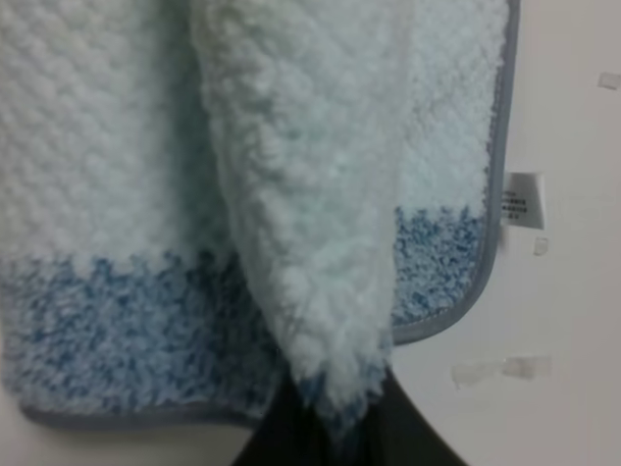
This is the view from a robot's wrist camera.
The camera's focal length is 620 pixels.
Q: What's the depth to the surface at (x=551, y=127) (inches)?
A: 9.1
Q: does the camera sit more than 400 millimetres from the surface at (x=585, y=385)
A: No
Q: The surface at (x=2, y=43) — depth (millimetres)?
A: 153
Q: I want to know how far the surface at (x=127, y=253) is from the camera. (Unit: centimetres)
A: 16.6
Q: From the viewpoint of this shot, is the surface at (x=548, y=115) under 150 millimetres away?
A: No
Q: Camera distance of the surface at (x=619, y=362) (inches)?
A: 10.4
